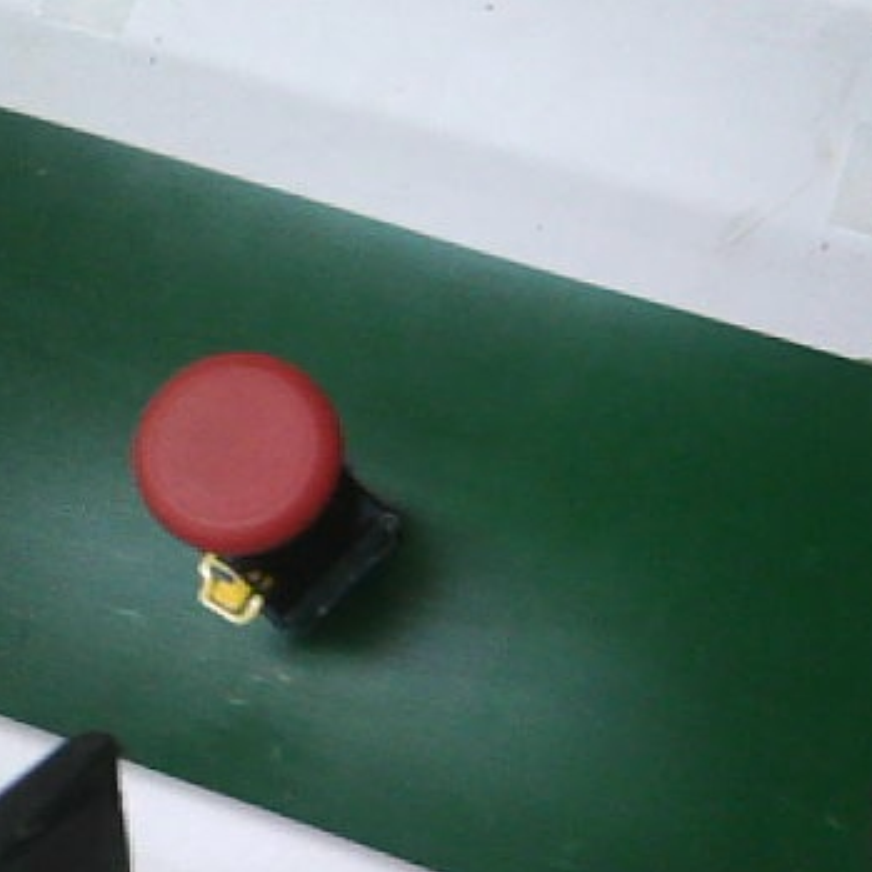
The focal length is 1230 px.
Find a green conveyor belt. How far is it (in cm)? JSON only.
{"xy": [705, 553], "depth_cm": 29.1}
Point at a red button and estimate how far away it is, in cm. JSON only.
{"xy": [241, 440], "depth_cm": 22.2}
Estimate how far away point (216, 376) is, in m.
0.23
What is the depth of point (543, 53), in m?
0.42
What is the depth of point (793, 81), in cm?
41.6
